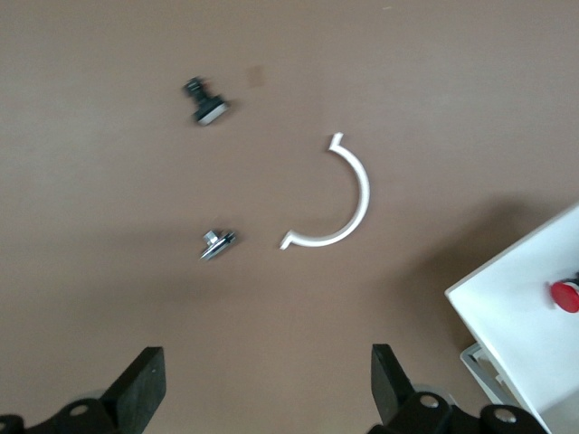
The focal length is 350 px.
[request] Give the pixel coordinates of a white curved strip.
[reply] (365, 192)
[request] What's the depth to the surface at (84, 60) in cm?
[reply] 50.9
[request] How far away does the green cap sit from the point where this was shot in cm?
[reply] no green cap visible
